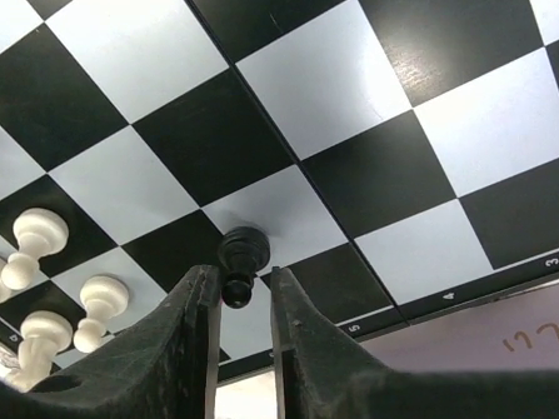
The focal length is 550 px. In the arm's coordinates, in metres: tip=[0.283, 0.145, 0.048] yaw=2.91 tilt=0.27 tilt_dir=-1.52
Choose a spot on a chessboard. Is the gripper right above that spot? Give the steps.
Chessboard: at (292, 70)
Going straight down, the gripper lands at: (247, 256)
Gap right in the image ≈ 0.012 m
Gap up in the image ≈ 0.053 m
Image right, in the arm's axes = (cos(yaw), sin(yaw)) = (cos(2.91), sin(2.91)) = (-0.973, 0.230)
Image up, in the arm's axes = (-sin(yaw), cos(yaw)) = (-0.230, -0.973)
Move = gap right · image right + gap up · image up = 0.012 · (-0.973, 0.230) + 0.053 · (-0.230, -0.973) = (-0.024, -0.049) m
New position = tip + move = (0.283, 0.145) + (-0.024, -0.049) = (0.259, 0.096) m
Distance to move = √((-0.024)² + (-0.049)²) = 0.055 m
Lined up (within 0.02 m)? 0.055 ≥ 0.02, so no
